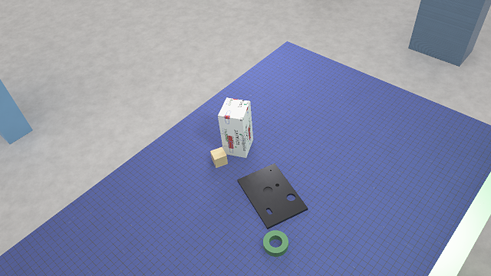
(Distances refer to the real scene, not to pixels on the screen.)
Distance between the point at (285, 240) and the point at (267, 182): 186 mm
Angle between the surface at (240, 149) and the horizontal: 90 degrees
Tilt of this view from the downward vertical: 44 degrees
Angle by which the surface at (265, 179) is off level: 0 degrees
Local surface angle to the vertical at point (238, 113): 90 degrees
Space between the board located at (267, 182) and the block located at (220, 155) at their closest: 71 mm
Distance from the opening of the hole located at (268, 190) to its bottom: 4 mm
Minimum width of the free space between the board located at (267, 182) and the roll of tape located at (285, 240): 18 mm
